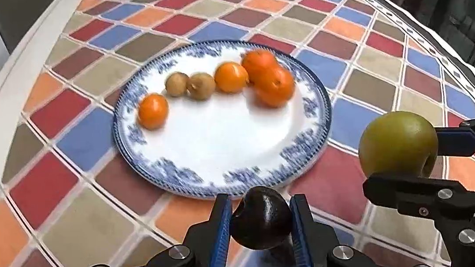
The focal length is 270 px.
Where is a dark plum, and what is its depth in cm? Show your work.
Pixel: (262, 224)
Edges: (247, 247), (279, 193)
Size in the image = sqrt((279 - 247)^2 + (247 - 193)^2) = 63 px
Physical size: about 2.7 cm
Distance from the camera = focal length * physical size / size in the image = 270 * 2.7 / 63 = 11.6 cm
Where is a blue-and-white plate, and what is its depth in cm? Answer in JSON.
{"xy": [219, 150], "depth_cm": 23.7}
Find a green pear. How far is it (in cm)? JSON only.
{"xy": [397, 145], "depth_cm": 13.1}
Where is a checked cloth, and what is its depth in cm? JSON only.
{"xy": [351, 63], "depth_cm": 35.6}
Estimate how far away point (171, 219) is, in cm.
19.4
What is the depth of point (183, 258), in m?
0.075
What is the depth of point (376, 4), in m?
0.554
